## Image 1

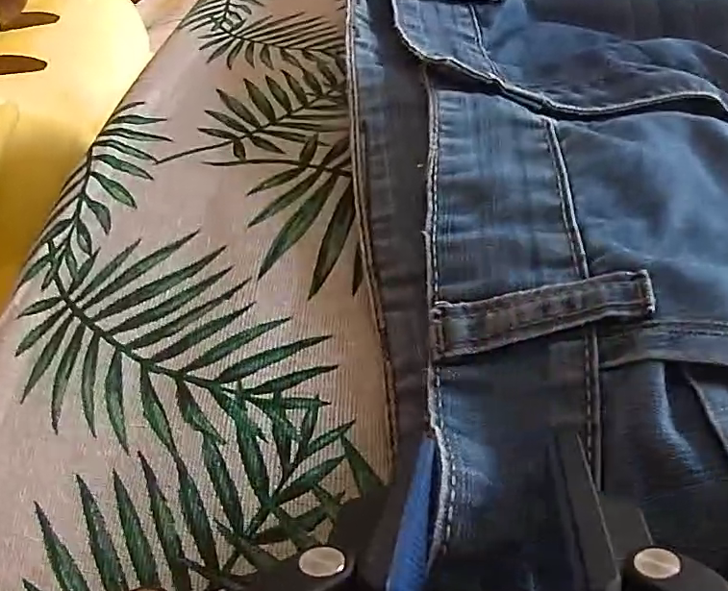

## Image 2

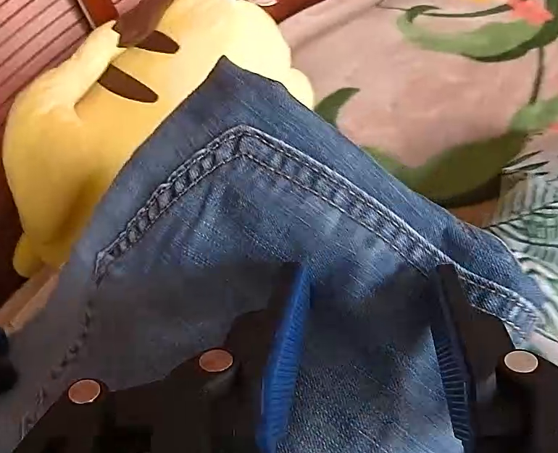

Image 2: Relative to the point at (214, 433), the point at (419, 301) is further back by 0.05m.
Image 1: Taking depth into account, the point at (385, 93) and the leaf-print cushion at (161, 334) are 0.11m apart.
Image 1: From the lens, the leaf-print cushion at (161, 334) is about 0.16m away.
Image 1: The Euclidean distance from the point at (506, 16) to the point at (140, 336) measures 0.22m.
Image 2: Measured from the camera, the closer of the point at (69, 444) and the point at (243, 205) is the point at (69, 444).
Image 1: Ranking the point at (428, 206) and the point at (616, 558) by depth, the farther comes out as the point at (428, 206).
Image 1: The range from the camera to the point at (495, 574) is 0.11m.
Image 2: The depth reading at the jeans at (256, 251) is 0.13m.
